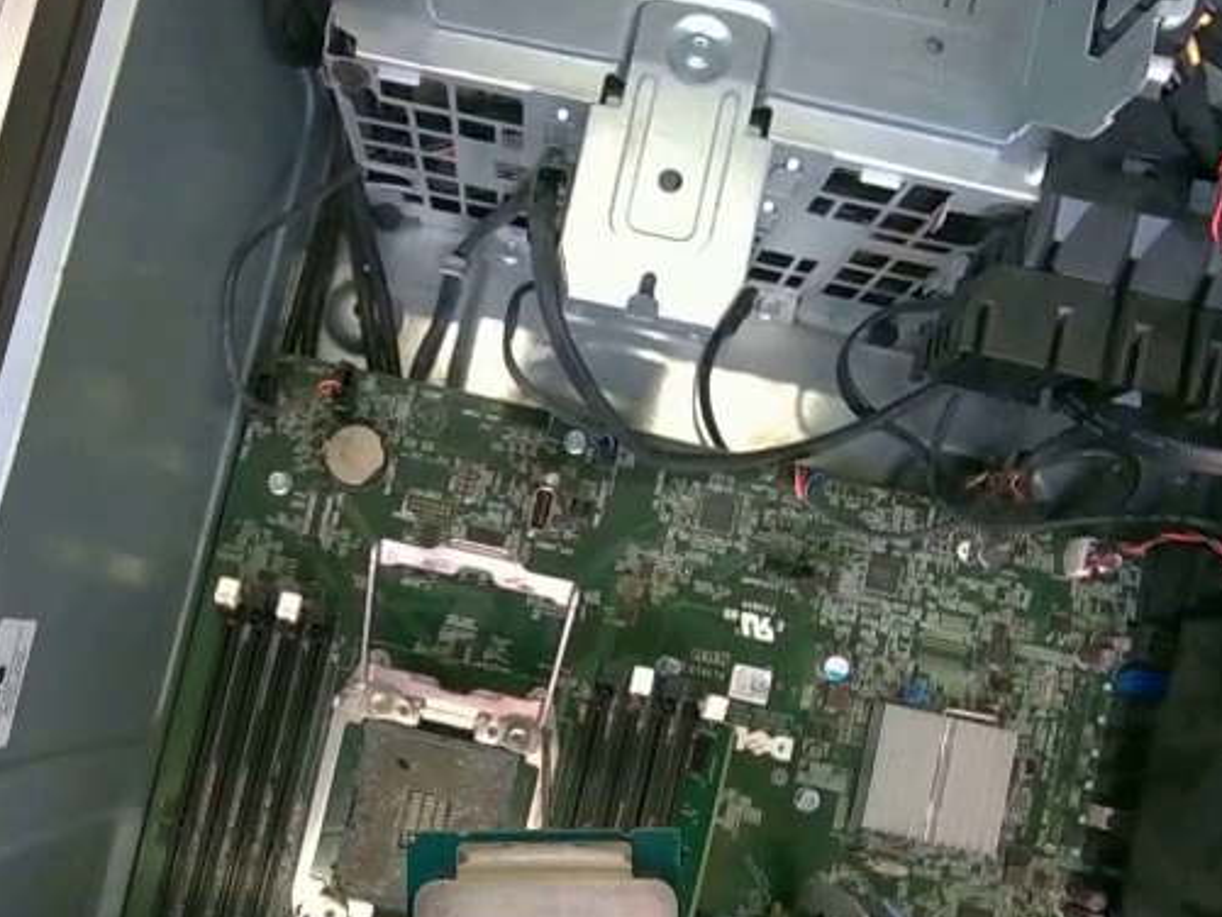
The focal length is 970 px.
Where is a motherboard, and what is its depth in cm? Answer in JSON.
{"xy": [474, 620], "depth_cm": 32.3}
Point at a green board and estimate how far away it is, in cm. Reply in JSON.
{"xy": [718, 584], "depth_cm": 32.3}
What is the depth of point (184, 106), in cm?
22.6
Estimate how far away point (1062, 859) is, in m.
0.313
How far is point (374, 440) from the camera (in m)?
0.323
